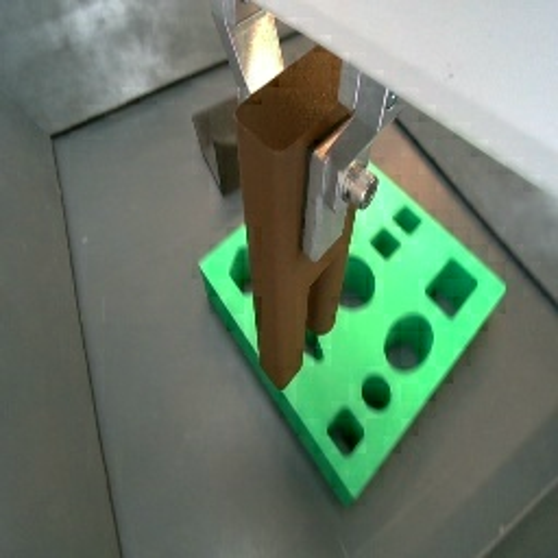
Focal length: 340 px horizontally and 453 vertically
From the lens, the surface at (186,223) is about 0.46 metres away.
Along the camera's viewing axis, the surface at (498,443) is 0.33 metres out.
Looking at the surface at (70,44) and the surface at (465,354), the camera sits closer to the surface at (465,354).
